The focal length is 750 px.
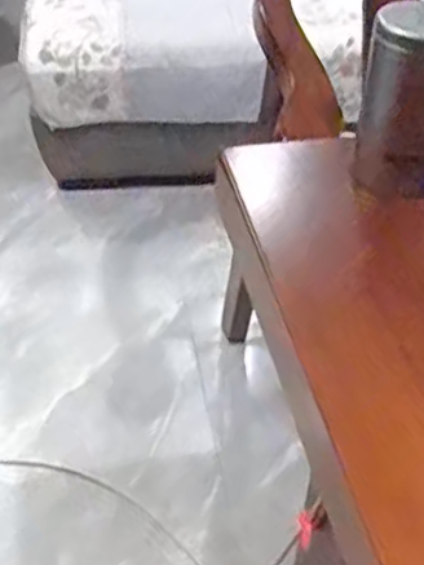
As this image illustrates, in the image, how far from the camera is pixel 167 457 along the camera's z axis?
52.88 inches

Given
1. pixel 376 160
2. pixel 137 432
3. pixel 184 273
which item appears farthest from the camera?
pixel 184 273

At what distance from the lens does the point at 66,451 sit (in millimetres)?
1317

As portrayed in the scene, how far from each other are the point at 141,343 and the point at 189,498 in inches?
16.10

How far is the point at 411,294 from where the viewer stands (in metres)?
0.76

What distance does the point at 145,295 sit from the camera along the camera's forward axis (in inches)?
66.81

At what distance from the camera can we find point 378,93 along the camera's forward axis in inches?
27.33

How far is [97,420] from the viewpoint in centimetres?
139.1

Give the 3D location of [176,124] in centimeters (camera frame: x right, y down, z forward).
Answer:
(-10.0, -44.0, 214.5)

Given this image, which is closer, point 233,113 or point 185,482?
point 185,482

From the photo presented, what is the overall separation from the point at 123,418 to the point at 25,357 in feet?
0.83

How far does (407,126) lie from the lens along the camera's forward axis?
706 millimetres

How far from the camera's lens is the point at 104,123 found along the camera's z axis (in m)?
1.99

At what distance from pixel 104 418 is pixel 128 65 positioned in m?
0.97

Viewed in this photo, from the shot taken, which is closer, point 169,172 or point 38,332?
point 38,332

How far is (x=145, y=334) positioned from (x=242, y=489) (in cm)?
44.8

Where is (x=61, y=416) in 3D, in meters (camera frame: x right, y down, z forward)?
(-0.279, 0.249, 1.380)

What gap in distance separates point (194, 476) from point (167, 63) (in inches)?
44.69

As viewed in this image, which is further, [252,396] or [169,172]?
[169,172]

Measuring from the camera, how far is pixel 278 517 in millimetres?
1201

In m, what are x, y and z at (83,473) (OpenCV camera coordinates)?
(-0.223, 0.331, 1.284)

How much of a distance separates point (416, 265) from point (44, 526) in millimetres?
756

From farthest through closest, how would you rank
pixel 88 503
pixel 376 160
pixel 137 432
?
pixel 137 432 → pixel 88 503 → pixel 376 160
